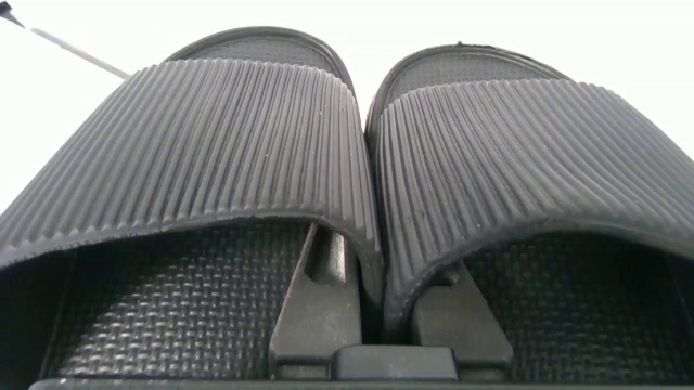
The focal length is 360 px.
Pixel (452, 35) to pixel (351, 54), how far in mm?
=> 100 mm
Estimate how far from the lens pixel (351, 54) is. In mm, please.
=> 327 mm
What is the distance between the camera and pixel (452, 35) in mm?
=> 337 mm
